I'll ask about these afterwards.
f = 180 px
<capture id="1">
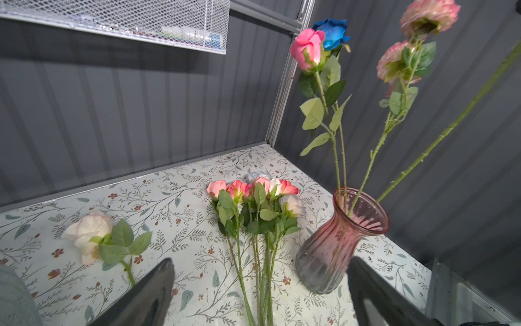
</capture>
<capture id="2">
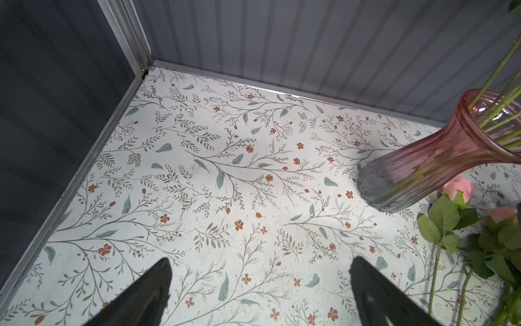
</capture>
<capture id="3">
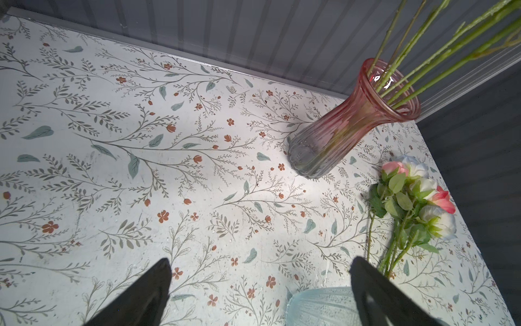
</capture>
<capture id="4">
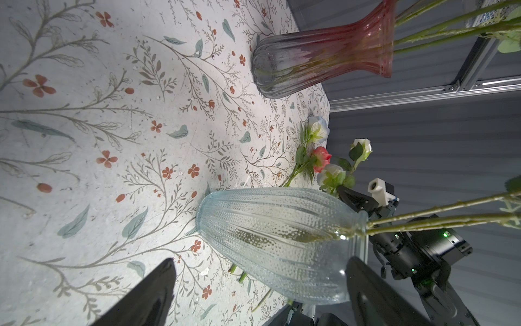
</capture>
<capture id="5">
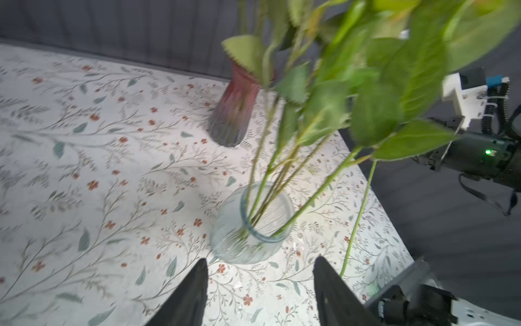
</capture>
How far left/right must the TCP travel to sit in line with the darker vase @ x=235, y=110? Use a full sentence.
The left/right displacement of the darker vase @ x=235, y=110 relative to the tool tip is 0.052 metres left.

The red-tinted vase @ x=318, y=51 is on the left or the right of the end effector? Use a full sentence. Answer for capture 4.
To line up with the red-tinted vase @ x=318, y=51, the gripper must shift right.

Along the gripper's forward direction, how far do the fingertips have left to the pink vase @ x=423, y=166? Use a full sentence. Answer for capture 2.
In the gripper's forward direction, the gap from the tips to the pink vase @ x=423, y=166 measures 0.179 metres.

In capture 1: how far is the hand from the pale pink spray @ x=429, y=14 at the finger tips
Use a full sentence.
Distance from the claw tips to the pale pink spray @ x=429, y=14 is estimated at 0.442 metres.

